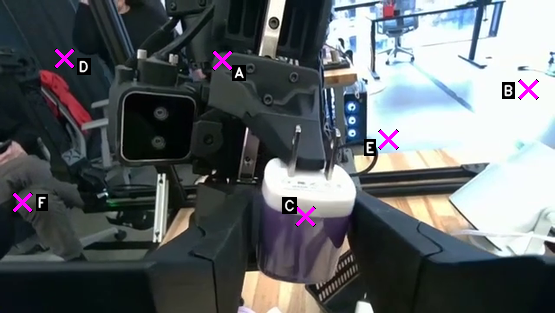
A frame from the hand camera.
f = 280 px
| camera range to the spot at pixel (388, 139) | 2.5m |
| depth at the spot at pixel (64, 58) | 2.6m |
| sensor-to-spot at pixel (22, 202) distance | 1.2m |
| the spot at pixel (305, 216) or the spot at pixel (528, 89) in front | The spot at pixel (305, 216) |
